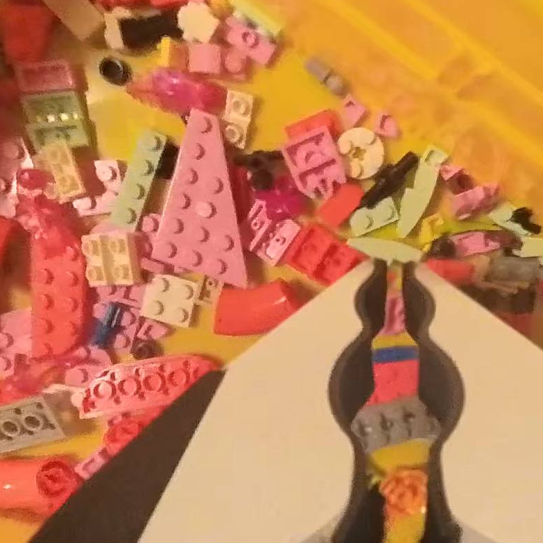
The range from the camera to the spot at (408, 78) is 14.5cm.
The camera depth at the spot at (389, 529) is 19.5cm.
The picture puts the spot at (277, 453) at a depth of 8.0cm.
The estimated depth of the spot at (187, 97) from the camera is 18.6cm.
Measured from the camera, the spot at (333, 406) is 8.7cm away.
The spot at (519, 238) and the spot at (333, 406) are 11.7cm apart.
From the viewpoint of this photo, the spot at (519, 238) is 17.4cm away.
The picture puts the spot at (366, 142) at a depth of 18.2cm.
